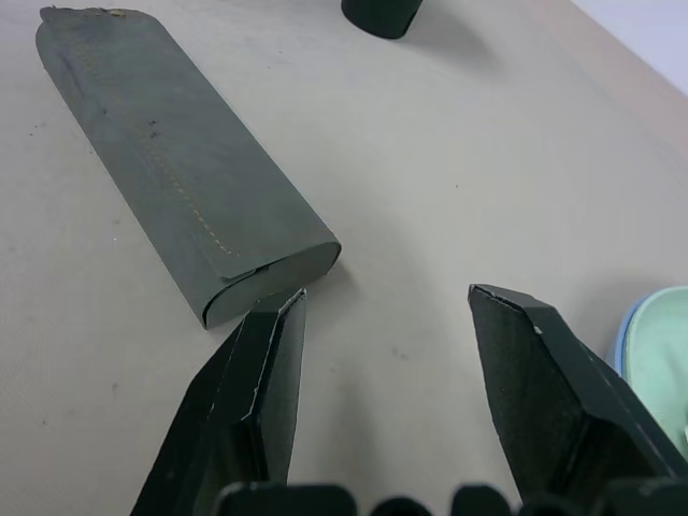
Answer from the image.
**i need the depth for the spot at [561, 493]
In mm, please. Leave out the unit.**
62

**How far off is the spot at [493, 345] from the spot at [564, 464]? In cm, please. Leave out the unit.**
2.7

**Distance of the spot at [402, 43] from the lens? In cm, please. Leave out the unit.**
26.2

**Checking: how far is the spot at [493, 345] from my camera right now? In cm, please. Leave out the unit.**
8.5

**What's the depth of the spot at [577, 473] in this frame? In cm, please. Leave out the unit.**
6.0

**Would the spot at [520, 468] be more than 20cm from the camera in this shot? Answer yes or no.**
No

